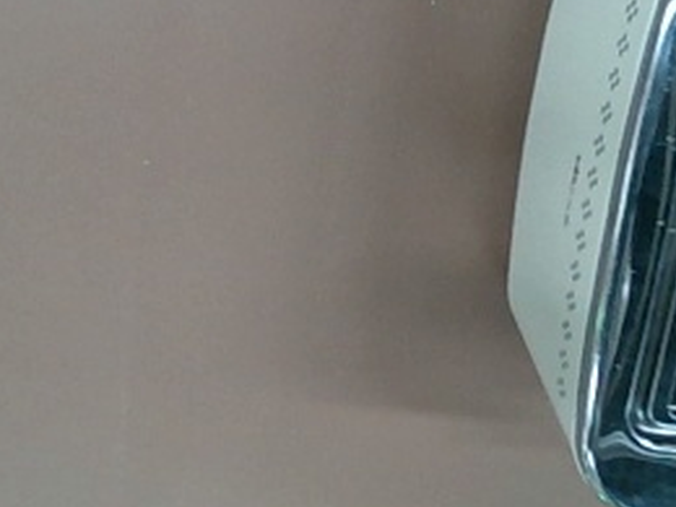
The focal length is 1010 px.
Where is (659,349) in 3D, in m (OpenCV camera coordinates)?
(0.121, 0.036, 0.393)

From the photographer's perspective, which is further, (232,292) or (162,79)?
(232,292)

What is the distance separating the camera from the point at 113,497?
62.1 centimetres

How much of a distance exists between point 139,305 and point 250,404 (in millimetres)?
89

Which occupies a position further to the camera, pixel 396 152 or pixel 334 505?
pixel 334 505

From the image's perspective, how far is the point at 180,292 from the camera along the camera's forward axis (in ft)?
1.874

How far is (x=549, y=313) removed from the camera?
454 mm

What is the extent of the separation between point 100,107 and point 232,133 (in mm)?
73

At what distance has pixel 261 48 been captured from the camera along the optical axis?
52.1cm

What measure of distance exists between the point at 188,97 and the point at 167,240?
83mm

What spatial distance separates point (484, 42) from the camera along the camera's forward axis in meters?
0.524

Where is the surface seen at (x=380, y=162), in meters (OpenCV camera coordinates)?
(0.022, -0.050, 0.546)

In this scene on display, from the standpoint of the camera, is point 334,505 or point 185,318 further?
point 334,505

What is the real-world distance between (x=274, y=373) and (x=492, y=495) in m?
0.154

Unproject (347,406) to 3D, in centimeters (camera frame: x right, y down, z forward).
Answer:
(0.4, 8.9, 60.0)

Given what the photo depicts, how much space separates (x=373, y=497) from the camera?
0.623m

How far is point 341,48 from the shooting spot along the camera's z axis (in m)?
0.522

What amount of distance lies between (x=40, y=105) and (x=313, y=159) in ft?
0.493

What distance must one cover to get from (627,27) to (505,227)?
19.8 cm

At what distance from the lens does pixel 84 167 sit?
54.3cm

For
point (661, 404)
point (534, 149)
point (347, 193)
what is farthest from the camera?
point (347, 193)

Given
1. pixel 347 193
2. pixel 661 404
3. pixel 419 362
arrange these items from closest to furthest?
pixel 661 404 < pixel 347 193 < pixel 419 362

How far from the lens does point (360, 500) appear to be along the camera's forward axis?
62.3 cm
